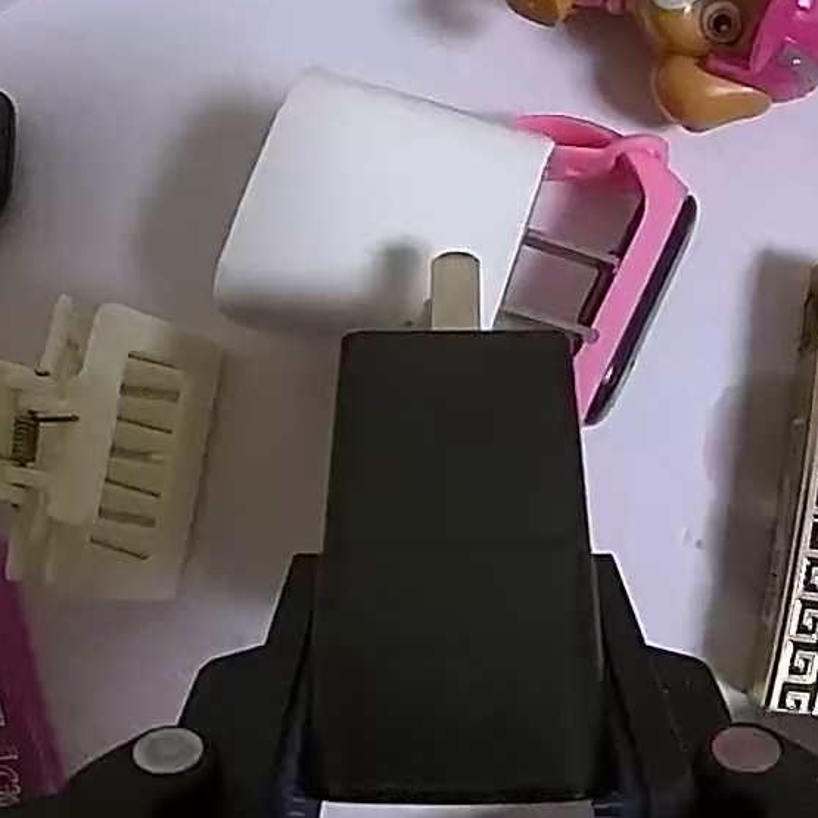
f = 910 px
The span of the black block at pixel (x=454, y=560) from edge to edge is 0.03 m.
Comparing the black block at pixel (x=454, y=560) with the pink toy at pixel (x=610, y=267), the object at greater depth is the pink toy.
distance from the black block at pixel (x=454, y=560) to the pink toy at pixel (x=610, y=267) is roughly 0.07 m
